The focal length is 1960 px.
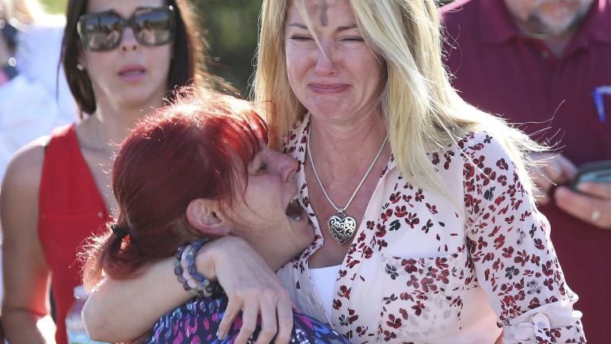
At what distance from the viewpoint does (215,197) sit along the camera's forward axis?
4484 millimetres

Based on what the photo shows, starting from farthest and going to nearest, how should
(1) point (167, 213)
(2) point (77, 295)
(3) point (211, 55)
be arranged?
(3) point (211, 55), (2) point (77, 295), (1) point (167, 213)

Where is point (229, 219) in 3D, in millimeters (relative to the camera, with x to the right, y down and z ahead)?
(-178, 110, 4586)

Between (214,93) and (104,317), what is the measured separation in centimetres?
88

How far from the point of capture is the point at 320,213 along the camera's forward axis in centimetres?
491

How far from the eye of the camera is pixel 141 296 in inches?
176

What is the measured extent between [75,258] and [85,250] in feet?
1.58

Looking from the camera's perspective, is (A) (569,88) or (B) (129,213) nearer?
(B) (129,213)

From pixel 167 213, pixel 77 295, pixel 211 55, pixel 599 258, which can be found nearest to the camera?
pixel 167 213

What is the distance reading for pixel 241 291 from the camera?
4148mm

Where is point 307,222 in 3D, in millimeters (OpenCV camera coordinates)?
(5, 123, 4816)

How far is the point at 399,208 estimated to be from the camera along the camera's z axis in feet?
15.2

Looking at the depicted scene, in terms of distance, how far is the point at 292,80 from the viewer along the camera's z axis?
4.71 m

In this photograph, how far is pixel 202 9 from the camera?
13345 mm

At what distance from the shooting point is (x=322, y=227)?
4.86m

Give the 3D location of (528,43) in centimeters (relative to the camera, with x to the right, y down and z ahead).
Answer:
(79, -45, 691)

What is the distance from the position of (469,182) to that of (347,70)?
1.27 ft

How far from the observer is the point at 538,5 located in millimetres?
6901

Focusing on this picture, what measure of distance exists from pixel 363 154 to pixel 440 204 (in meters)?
0.43

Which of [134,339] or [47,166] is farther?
[47,166]

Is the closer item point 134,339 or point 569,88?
point 134,339

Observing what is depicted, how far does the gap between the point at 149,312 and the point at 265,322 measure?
442mm

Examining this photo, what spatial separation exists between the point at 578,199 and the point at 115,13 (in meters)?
1.61
